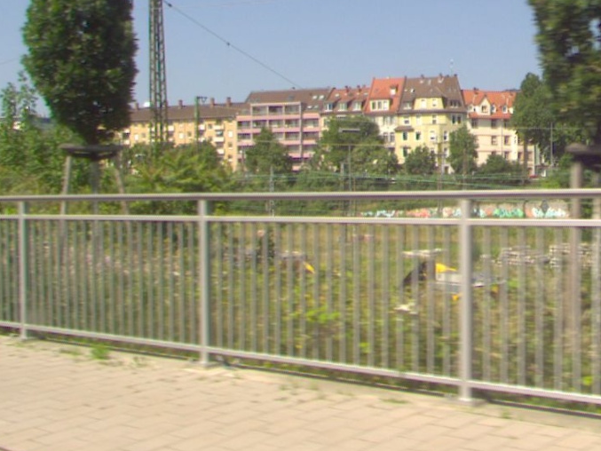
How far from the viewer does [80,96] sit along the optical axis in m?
11.4

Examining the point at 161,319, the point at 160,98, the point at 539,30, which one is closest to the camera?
the point at 539,30

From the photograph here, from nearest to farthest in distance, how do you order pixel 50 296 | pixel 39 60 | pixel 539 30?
pixel 539 30, pixel 50 296, pixel 39 60

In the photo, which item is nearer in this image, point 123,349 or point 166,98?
point 123,349

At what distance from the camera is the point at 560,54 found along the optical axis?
6.74 m

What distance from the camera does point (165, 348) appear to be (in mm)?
7870

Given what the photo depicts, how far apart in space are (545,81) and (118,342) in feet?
14.6

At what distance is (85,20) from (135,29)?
599 mm

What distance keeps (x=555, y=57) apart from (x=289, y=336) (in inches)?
119

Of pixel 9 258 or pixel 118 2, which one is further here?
pixel 118 2

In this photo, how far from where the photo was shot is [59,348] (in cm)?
830

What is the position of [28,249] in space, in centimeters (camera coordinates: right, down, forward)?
(-245, 20, 880)

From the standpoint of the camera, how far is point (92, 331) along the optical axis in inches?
327

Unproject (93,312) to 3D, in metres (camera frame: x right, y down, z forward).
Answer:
(-1.92, 0.79, 9.02)

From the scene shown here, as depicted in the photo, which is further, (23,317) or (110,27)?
(110,27)

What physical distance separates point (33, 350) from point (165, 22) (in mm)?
34713

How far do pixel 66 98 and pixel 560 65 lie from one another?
674 cm

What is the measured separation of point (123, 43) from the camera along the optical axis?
11535 millimetres

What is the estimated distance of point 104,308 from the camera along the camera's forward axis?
804 cm

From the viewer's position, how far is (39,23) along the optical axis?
37.0 feet

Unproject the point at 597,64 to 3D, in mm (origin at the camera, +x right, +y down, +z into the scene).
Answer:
(2353, -1230, 6575)

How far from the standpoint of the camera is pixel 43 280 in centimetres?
972

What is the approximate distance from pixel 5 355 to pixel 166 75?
1353 inches
